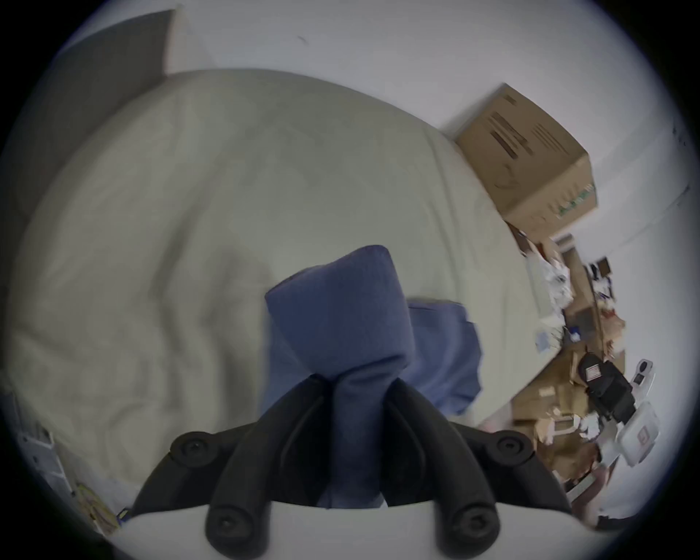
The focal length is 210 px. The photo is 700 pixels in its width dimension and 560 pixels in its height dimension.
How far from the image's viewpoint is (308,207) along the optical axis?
28.0 centimetres

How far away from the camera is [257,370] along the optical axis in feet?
0.59

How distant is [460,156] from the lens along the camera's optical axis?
843 millimetres

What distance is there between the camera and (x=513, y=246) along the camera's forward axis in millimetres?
683

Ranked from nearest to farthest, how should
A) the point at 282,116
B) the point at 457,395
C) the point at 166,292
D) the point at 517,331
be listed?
the point at 166,292 < the point at 457,395 < the point at 282,116 < the point at 517,331

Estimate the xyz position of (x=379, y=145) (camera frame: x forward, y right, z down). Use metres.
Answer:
(0.455, 0.074, -0.346)

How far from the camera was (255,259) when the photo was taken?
21.9cm

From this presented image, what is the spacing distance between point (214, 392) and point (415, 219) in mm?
413

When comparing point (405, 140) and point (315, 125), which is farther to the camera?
point (405, 140)

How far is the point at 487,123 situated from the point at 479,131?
6.5 centimetres

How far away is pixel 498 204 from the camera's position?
0.69m

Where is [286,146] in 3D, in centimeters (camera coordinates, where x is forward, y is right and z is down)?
(31.2, -11.5, -24.2)

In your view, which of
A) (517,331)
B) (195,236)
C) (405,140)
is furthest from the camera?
(405,140)

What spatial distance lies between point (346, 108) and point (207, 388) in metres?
0.74

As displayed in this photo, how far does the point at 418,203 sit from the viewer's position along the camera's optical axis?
16.26 inches

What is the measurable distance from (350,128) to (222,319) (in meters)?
0.52

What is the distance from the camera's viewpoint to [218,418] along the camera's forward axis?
5.61 inches

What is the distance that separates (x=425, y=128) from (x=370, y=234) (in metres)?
0.89

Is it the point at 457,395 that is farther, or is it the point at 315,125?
the point at 315,125

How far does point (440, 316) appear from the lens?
0.947 ft

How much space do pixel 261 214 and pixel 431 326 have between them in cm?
27.6

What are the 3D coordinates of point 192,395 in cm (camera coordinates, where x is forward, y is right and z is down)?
(14.0, -15.0, 10.9)

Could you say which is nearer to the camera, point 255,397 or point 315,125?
point 255,397
